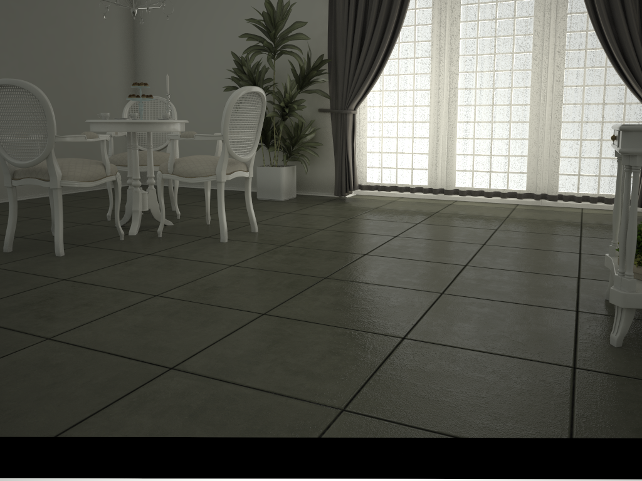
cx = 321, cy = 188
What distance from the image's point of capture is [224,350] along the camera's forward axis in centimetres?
197

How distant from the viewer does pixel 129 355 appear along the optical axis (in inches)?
75.9

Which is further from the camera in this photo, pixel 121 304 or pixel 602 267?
pixel 602 267

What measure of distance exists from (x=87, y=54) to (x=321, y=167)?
10.1 ft

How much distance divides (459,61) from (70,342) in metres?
4.41

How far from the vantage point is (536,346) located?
2.01 metres

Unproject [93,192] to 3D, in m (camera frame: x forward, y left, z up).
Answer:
(6.48, 2.67, -0.05)

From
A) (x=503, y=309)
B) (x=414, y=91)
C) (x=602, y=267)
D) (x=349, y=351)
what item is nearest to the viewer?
(x=349, y=351)

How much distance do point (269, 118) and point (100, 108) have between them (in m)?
2.25

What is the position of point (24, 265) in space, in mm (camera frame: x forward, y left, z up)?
(3154, 1688, -439)

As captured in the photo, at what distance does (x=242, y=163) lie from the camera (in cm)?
399

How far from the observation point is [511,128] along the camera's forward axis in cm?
526

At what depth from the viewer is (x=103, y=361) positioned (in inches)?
74.0

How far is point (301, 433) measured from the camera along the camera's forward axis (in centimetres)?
145

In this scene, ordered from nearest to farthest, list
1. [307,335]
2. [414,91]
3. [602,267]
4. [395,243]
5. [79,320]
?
[307,335] < [79,320] < [602,267] < [395,243] < [414,91]

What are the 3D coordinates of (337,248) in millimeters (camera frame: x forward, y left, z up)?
(3598, -108, -391)

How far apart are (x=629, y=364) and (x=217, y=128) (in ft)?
18.3

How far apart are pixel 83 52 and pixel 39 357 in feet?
17.6

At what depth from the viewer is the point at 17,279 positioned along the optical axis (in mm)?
2873

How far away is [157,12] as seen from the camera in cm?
697

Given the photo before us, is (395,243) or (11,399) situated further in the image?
(395,243)

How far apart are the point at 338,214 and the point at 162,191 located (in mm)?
1664

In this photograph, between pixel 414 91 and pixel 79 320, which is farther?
pixel 414 91
